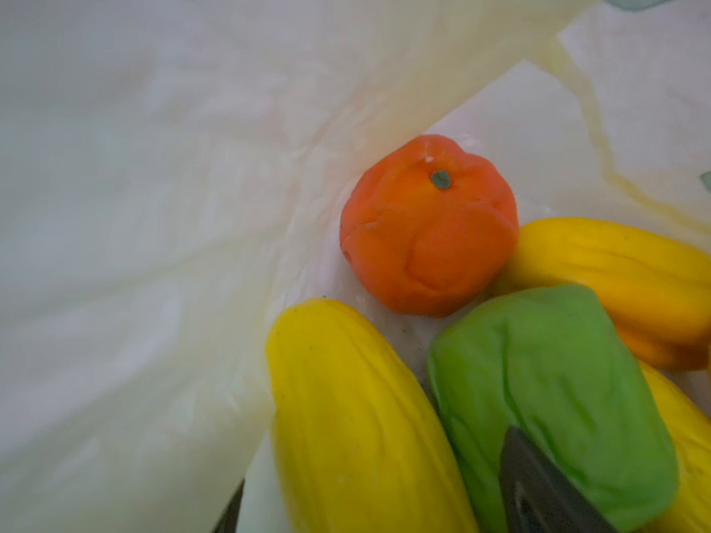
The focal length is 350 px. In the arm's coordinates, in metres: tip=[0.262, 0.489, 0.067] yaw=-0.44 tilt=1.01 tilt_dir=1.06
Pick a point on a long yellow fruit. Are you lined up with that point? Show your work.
Long yellow fruit: pixel (368, 471)
Where the gripper would land if lowered vertically: (366, 448)
Gap right in the image ~ 0.000 m
Gap up in the image ~ -0.005 m
Image right, in the arm's axes = (cos(yaw), sin(yaw)) = (cos(-0.44), sin(-0.44)) = (0.905, -0.426)
Image up, in the arm's axes = (-sin(yaw), cos(yaw)) = (0.426, 0.905)
Move = gap right * image right + gap up * image up = 0.000 * (0.905, -0.426) + (-0.005) * (0.426, 0.905) = (-0.002, -0.005) m
Target = tip + move = (0.262, 0.489) + (-0.002, -0.005) = (0.260, 0.484) m
Length of the move = sqrt((-0.002)**2 + (-0.005)**2) = 0.005 m
Lined up (within 0.02 m)? 0.005 < 0.02, so yes
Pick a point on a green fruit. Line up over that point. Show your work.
Green fruit: pixel (532, 364)
Where the gripper would land if lowered vertically: (366, 448)
Gap right in the image ~ 0.048 m
Gap up in the image ~ 0.019 m
Image right, in the arm's axes = (cos(yaw), sin(yaw)) = (cos(-0.44), sin(-0.44)) = (0.905, -0.426)
Image up, in the arm's axes = (-sin(yaw), cos(yaw)) = (0.426, 0.905)
Move = gap right * image right + gap up * image up = 0.048 * (0.905, -0.426) + 0.019 * (0.426, 0.905) = (0.052, -0.003) m
Target = tip + move = (0.262, 0.489) + (0.052, -0.003) = (0.314, 0.486) m
Length of the move = sqrt(0.052**2 + (-0.003)**2) = 0.052 m
Already lined up (within 0.02 m)? 0.052 >= 0.02, so no
